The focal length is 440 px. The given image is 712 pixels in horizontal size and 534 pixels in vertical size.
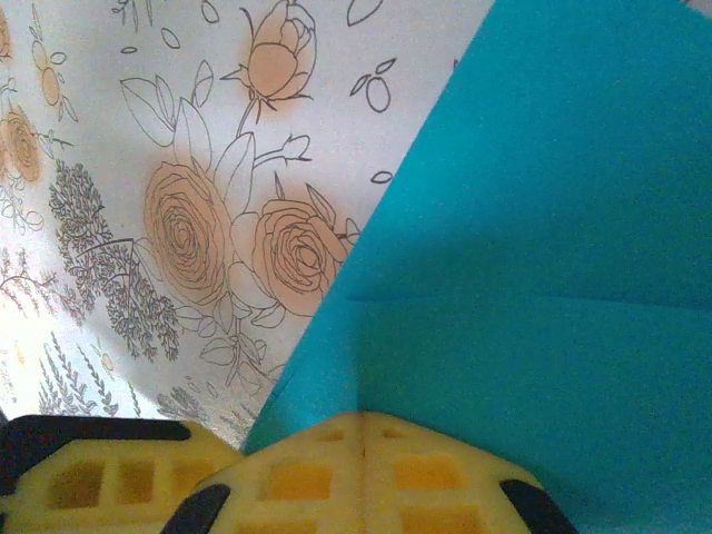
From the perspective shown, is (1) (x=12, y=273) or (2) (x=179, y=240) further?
(1) (x=12, y=273)

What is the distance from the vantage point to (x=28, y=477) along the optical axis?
3.47 inches

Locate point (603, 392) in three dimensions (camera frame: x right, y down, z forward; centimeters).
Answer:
(3.5, 1.8, 6.2)

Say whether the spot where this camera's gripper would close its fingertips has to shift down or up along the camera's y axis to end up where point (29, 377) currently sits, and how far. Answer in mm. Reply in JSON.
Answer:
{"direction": "down", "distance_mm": 30}

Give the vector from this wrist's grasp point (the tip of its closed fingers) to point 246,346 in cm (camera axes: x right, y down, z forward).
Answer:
(-3.1, -1.5, 2.0)

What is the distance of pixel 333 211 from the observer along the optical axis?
3.31 inches

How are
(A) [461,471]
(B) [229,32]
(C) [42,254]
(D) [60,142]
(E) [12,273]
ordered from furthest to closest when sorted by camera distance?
(E) [12,273]
(C) [42,254]
(D) [60,142]
(B) [229,32]
(A) [461,471]

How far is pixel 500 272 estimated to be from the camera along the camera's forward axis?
6.7 centimetres

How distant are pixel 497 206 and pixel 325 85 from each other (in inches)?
1.49

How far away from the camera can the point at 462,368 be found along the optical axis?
75mm

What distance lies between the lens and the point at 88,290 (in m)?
0.166

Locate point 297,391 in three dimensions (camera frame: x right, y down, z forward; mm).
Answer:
(-14, 29, 102)

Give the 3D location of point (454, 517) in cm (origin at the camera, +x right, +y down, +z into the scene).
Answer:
(1.3, 3.4, 5.9)

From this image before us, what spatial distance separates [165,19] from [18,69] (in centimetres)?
9.3

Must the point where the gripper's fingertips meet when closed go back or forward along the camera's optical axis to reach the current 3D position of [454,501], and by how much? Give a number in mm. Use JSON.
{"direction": "back", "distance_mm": 35}

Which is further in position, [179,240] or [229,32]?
[179,240]

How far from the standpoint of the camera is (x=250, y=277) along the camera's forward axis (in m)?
0.104

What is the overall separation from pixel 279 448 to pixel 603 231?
6.0 centimetres

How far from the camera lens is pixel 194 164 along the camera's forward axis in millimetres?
106

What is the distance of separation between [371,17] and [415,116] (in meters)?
0.017

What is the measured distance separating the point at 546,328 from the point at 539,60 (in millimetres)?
38

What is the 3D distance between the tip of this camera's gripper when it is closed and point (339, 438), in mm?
18

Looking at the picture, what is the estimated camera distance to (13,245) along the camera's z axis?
20.6cm

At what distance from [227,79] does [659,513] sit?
10.8 centimetres

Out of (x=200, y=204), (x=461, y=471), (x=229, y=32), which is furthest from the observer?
(x=200, y=204)

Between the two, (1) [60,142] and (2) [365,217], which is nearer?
(2) [365,217]

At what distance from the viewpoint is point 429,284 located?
74 mm
